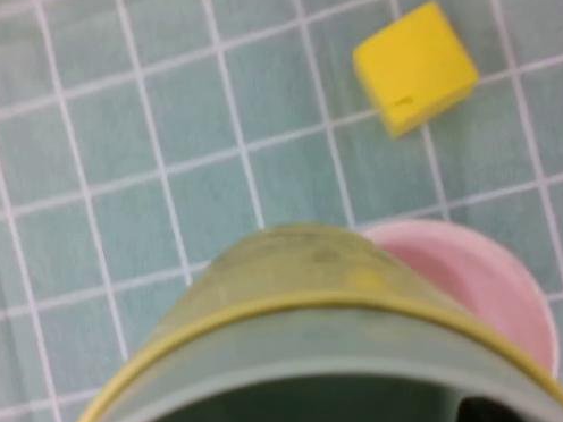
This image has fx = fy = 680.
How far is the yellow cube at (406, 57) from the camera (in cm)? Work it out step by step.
True size ≈ 3.9 cm
Edge pixels: (389, 26), (438, 111)
Apparent size = √((438 − 389)² + (111 − 26)²) = 98 px
Distance = focal length × true size / apparent size = 680 × 3.9 / 98 = 27.1 cm
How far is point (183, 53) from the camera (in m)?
0.314
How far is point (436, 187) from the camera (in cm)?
29.1
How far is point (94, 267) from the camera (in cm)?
32.4
